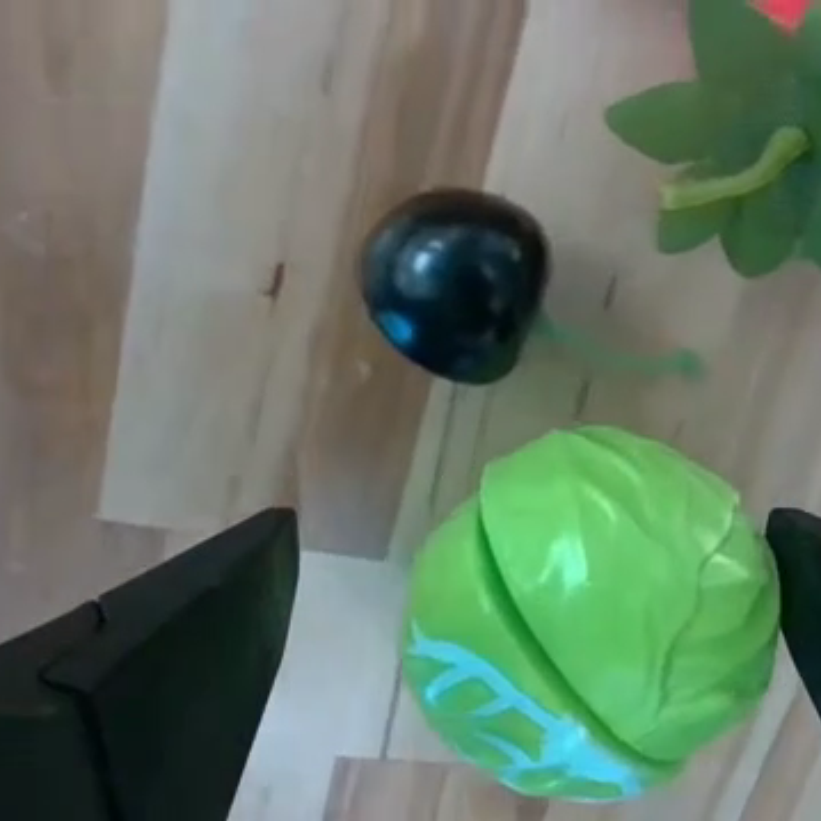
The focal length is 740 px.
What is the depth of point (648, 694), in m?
0.085
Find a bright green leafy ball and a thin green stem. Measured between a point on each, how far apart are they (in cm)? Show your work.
Bright green leafy ball: at (595, 598), depth ≈ 8.5 cm
Thin green stem: at (687, 193), depth ≈ 8.2 cm
Offset across the image ≈ 4.7 cm
Depth offset = 8.5 - 8.2 = 0.3 cm
Total distance = √(offset across the image² + depth offset²) = √(4.7² + 0.3²) = 4.7 cm
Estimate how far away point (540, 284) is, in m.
0.093
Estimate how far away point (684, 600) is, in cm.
8.6
